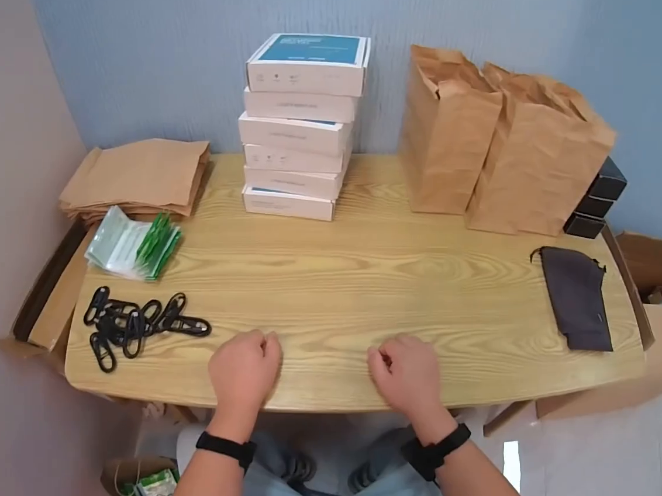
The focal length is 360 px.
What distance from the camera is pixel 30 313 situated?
51.8cm

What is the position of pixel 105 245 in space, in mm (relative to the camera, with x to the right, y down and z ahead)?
(-432, -15, 595)

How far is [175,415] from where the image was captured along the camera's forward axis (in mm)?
1124

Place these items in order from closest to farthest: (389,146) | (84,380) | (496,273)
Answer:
(84,380), (496,273), (389,146)

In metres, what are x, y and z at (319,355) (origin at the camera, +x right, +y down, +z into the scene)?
(-0.017, 0.163, 0.532)

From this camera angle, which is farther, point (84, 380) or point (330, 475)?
point (330, 475)

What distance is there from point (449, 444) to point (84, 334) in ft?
2.019

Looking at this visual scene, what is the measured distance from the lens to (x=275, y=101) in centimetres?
53.4

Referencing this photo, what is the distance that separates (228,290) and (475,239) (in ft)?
1.610

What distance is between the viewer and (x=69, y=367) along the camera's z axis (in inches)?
18.48

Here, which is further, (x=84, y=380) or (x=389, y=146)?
(x=389, y=146)

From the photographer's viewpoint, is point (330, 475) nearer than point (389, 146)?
No

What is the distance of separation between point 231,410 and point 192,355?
0.447 feet

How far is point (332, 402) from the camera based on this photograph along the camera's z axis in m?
0.491

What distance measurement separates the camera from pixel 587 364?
529mm

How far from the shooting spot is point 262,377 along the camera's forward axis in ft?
1.509

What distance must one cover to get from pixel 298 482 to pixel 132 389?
28.28 inches

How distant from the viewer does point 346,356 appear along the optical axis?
0.530m

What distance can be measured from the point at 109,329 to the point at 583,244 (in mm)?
1038

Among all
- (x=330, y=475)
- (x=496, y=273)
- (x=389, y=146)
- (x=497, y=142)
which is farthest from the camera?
(x=330, y=475)

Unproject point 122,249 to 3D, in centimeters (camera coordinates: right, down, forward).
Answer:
(-40.4, -0.6, 61.6)

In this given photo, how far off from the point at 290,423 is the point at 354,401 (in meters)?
0.718

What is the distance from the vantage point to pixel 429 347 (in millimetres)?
502
